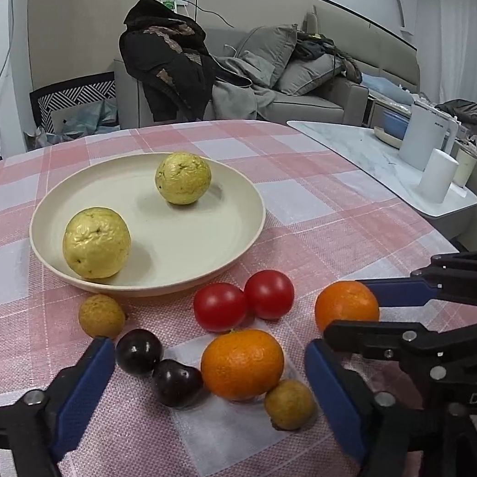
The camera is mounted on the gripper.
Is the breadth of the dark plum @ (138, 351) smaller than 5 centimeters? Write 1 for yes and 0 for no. 1
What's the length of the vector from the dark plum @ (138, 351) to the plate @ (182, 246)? 10.6 centimeters
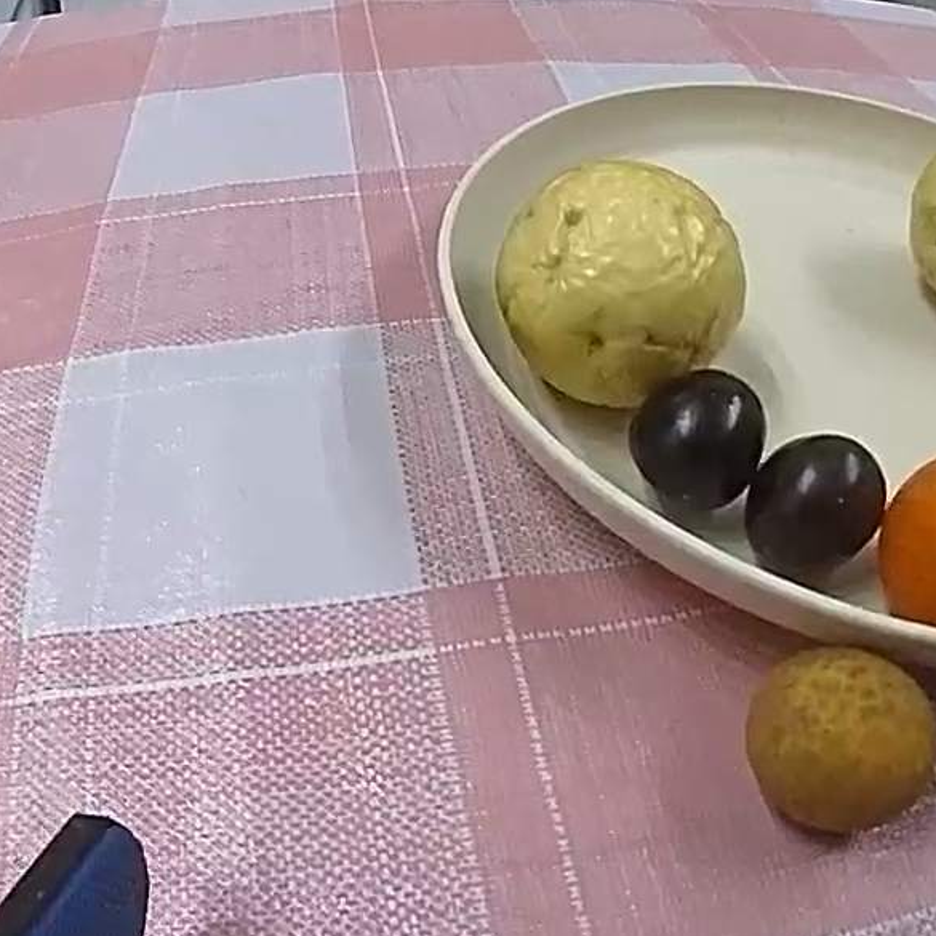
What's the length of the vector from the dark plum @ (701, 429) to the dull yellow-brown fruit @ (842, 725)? 5.7 centimeters
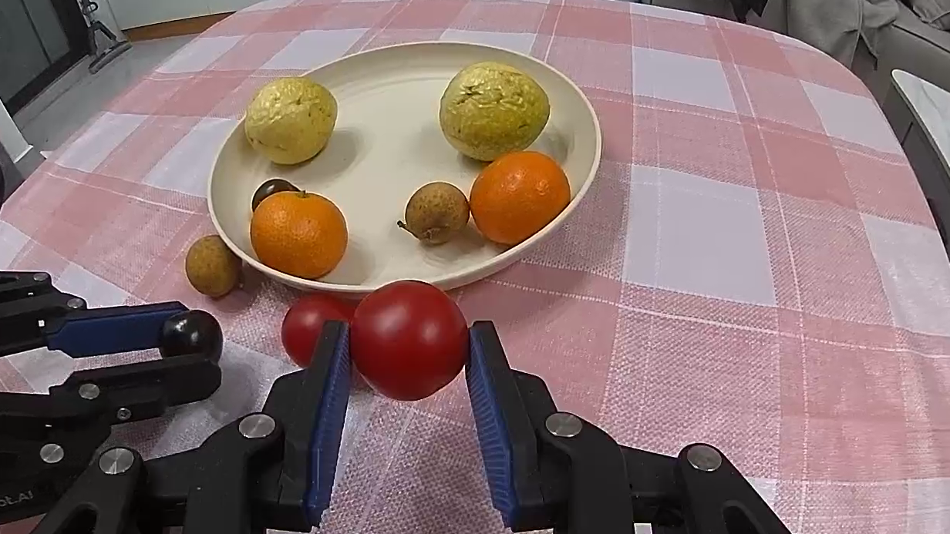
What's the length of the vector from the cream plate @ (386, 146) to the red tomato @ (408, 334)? 16.4 centimeters
